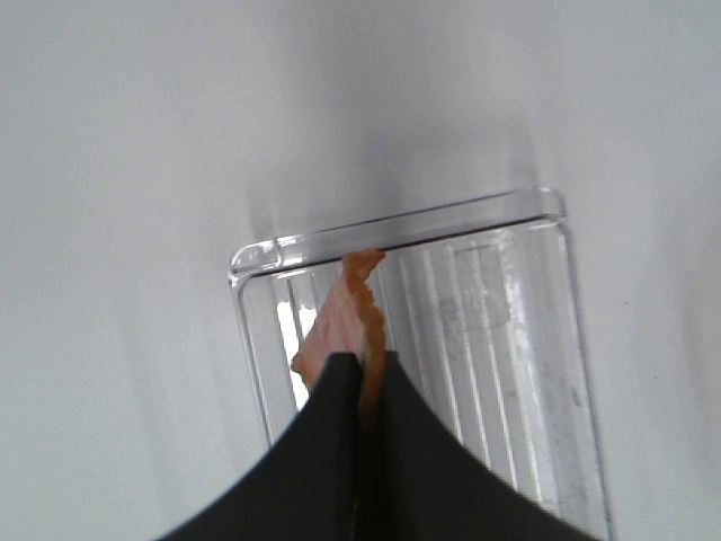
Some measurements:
Q1. Please tell me the depth of the spot at (578,424) as seen from the camera. No need to be exact.
A1. I'd say 0.27 m.

Q2. Is the distance from the camera to the spot at (397,392) greater than the distance to the spot at (498,503)? Return a boolean.
A2. True

Q3. What's the depth of the spot at (535,17) in this frame? No need to be exact.
A3. Approximately 0.25 m.

Q4. i need the depth for the spot at (99,334)
No need to be exact.
A4. The spot at (99,334) sits about 0.26 m away.

Q5. Which object, the spot at (389,416) or the spot at (245,248), has more distance to the camera?
A5. the spot at (245,248)

Q6. Roughly how far is the spot at (535,17) from the spot at (389,416) in the actual scene? No need to be exact.
A6. That's roughly 0.22 m.

Q7. If you measured straight from the spot at (397,392) to the spot at (578,424) with a ruler, what would you get? No need to be exact.
A7. Close to 0.20 m.

Q8. what's the real distance the spot at (498,503) to the spot at (99,334)
No need to be exact.
A8. Roughly 0.23 m.

